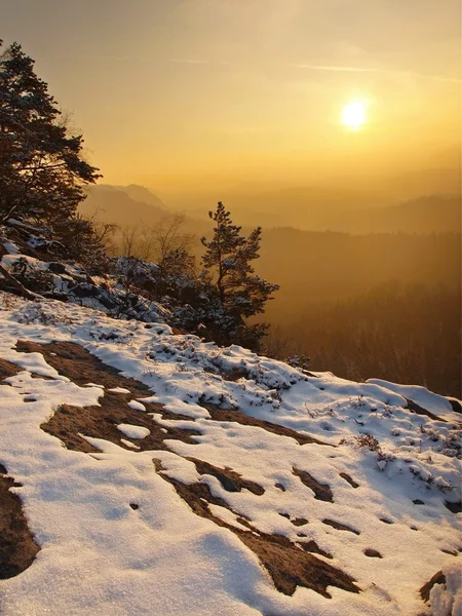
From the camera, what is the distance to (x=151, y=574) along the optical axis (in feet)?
8.73

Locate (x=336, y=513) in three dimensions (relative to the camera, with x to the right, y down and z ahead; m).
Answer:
(1.28, 2.51, 4.50)

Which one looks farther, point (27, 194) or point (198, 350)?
point (27, 194)

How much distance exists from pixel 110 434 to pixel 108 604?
269cm

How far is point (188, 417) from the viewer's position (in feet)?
20.4

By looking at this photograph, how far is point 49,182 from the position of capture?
611 inches

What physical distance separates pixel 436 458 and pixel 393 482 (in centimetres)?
126

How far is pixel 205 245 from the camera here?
74.4 feet

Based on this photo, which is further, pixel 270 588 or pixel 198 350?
pixel 198 350

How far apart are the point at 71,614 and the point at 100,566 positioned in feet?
1.34

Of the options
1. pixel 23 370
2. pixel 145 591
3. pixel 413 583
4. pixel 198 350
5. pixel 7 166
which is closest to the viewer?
pixel 145 591

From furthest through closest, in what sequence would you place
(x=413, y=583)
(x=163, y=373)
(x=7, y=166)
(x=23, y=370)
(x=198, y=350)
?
1. (x=7, y=166)
2. (x=198, y=350)
3. (x=163, y=373)
4. (x=23, y=370)
5. (x=413, y=583)

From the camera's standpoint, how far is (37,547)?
2732 mm

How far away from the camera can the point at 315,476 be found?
5258 mm

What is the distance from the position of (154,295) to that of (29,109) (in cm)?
947

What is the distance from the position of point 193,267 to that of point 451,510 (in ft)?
61.3

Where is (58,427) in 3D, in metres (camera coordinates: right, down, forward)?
(-2.11, 1.46, 4.50)

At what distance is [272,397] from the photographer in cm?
783

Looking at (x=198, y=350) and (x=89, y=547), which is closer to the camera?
(x=89, y=547)

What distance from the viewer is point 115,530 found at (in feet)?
10.0

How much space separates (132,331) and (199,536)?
7.58 m

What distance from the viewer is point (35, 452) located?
3.83 m

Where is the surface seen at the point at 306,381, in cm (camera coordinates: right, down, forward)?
(182, 177, 892)
